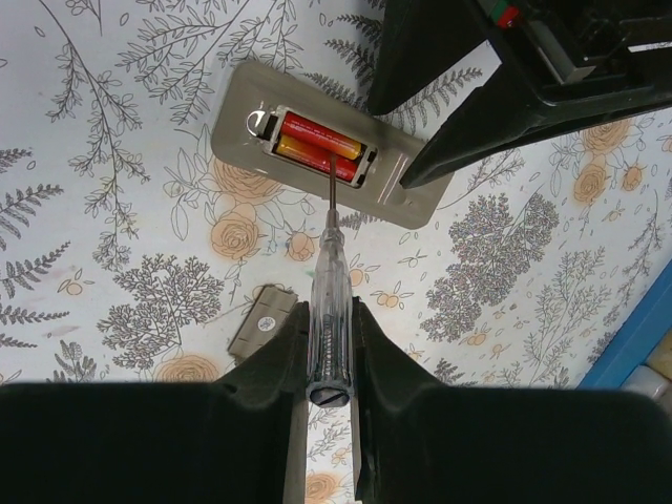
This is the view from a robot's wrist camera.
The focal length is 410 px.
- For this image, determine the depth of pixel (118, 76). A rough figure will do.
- 18 cm.
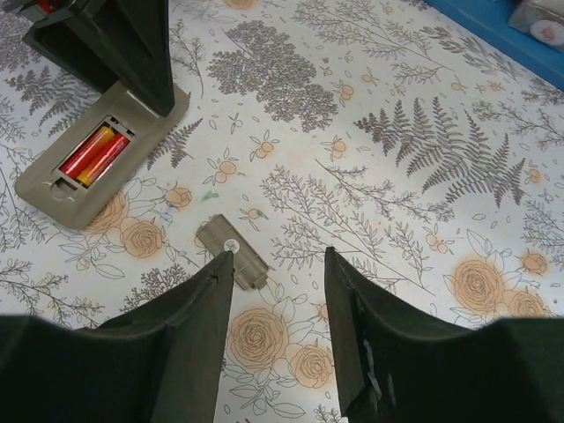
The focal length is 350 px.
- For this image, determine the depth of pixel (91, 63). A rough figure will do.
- 25 cm.
